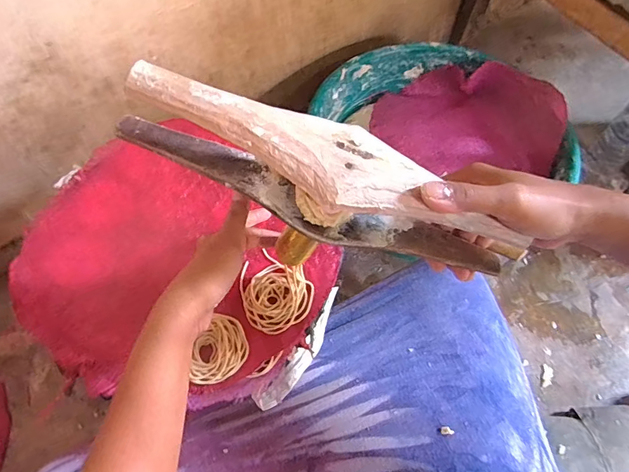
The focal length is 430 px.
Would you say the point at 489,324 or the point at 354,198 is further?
the point at 489,324

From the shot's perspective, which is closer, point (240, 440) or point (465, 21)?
point (240, 440)

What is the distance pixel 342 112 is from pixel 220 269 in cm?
58.5

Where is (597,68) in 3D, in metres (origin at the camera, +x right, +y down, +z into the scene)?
(0.701, -0.414, 1.052)

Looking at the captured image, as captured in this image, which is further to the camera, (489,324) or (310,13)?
(310,13)

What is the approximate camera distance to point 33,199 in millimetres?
674

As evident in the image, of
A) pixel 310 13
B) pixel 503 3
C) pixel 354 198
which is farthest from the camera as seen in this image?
pixel 503 3

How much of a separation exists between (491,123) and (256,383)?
0.678 m

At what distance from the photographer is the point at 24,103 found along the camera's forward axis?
564 millimetres

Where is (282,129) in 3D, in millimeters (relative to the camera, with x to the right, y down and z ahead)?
(-21, -70, 278)

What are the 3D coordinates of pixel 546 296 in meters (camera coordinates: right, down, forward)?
(0.409, 0.107, 0.750)

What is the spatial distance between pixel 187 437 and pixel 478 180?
0.402m

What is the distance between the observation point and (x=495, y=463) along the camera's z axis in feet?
1.435

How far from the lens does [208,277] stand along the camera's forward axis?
1.103 ft

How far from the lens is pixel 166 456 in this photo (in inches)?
12.26

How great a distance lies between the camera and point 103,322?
439mm

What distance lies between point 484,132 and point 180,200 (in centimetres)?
61.5

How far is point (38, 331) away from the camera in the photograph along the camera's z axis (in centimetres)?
42.9

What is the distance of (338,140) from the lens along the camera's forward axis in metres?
0.291

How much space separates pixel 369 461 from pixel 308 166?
33.9cm

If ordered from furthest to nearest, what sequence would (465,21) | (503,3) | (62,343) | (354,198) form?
(503,3) → (465,21) → (62,343) → (354,198)

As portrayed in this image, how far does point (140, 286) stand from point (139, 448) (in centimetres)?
20.0

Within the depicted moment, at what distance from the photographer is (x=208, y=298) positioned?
1.099 ft
